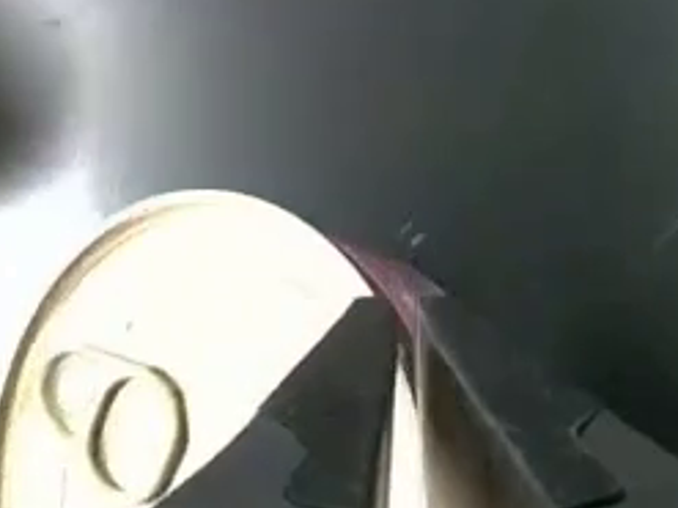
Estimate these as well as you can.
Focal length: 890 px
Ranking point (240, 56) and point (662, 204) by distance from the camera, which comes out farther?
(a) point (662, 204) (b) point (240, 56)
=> b
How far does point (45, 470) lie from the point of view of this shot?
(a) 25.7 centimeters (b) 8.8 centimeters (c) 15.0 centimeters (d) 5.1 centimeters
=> c
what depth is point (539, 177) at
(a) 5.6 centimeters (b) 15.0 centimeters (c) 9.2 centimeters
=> b
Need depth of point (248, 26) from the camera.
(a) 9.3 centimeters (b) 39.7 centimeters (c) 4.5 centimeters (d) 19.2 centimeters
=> d
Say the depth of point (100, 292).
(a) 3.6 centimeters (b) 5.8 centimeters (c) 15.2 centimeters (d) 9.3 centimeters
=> c
